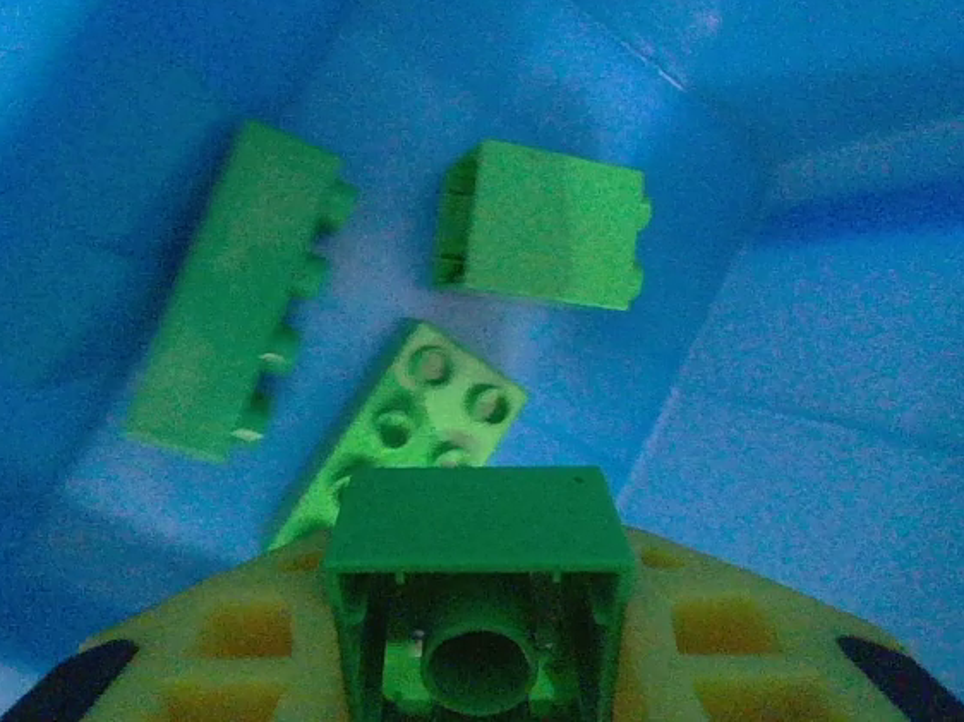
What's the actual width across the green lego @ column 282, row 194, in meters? 0.020 m
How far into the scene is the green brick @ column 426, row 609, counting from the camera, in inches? 3.1 in
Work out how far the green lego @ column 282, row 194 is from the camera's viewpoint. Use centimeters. 12.8 cm
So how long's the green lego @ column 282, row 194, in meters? 0.062 m
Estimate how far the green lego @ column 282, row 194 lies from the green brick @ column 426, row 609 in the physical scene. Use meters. 0.083 m
